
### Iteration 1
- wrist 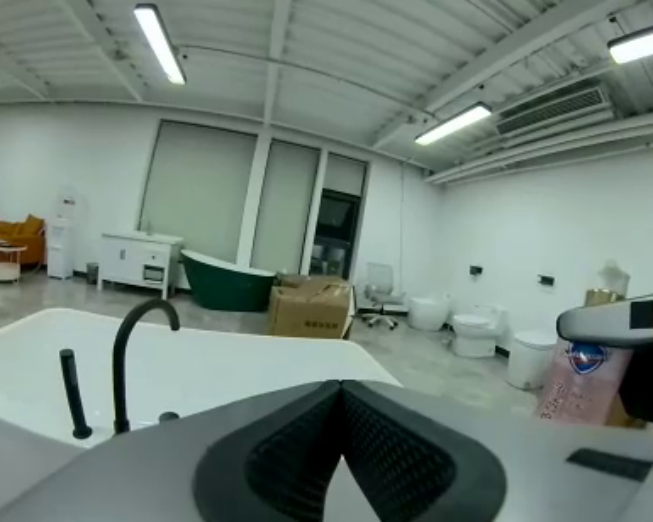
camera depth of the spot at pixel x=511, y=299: 2.86 m
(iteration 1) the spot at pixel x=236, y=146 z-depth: 3.67 m
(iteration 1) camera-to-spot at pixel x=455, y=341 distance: 2.84 m

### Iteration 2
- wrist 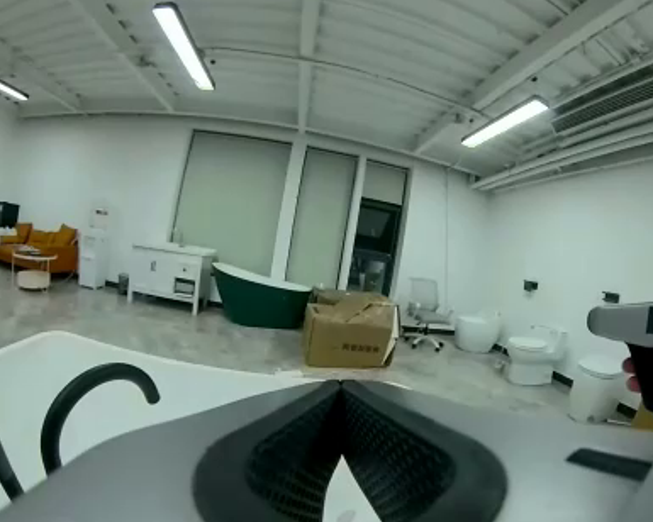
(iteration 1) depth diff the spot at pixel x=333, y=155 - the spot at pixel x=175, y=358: 3.14 m
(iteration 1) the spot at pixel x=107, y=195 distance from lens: 3.14 m
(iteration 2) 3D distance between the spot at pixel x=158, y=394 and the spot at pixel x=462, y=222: 4.44 m
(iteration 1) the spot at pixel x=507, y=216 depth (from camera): 3.05 m
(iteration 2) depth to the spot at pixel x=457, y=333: 3.28 m
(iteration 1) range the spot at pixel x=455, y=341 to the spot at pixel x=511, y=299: 0.97 m
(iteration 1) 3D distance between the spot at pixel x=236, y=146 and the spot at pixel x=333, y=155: 1.57 m
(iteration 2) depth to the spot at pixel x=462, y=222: 3.90 m
